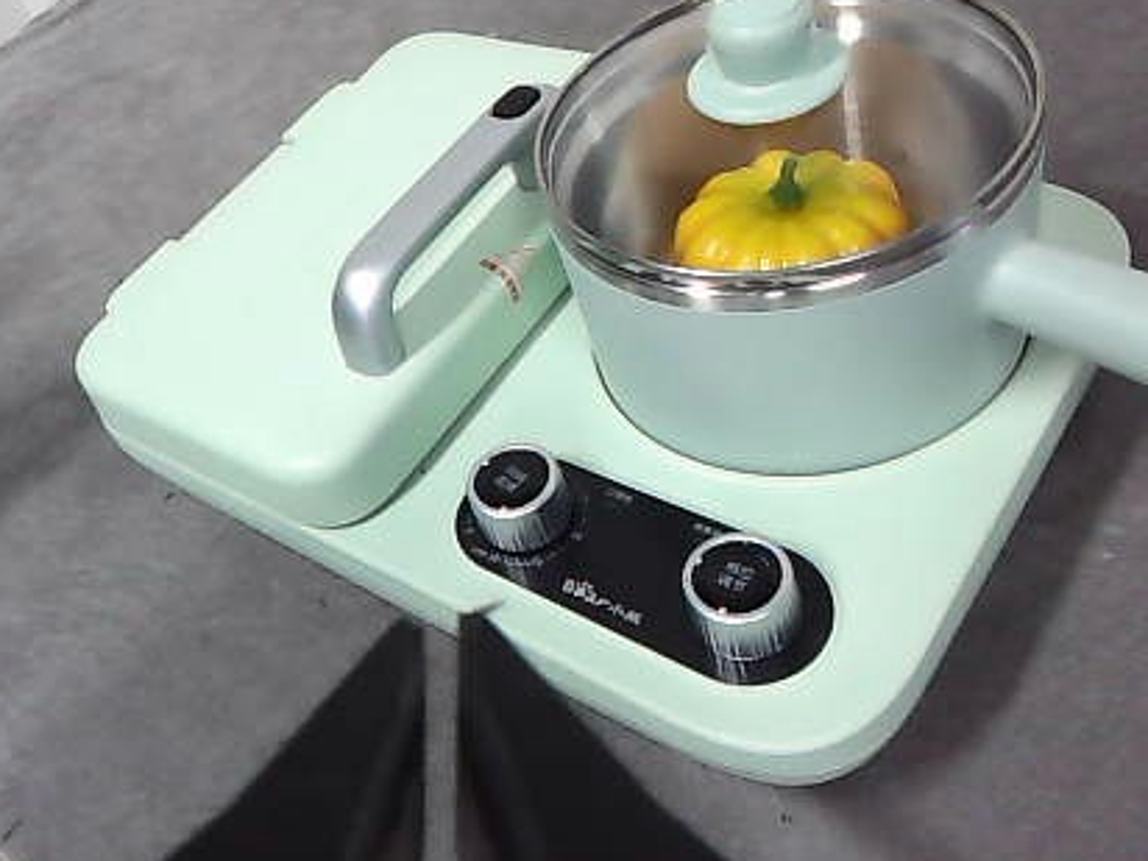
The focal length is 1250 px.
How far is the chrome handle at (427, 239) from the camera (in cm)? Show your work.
Actual size ≈ 13.2 cm
Edges: (342, 350), (547, 86)
Apparent size = √((547 - 342)² + (350 - 86)²) = 334 px
Depth = focal length × actual size / apparent size = 1250 × 13.2 / 334 = 49.4 cm
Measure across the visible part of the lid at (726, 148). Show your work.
Actual size ≈ 15.3 cm
Edges: (546, 184), (1041, 88)
Apparent size = √((1041 - 546)² + (184 - 88)²) = 504 px
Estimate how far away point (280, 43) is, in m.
0.847
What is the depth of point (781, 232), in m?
0.424
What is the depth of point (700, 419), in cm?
41.8
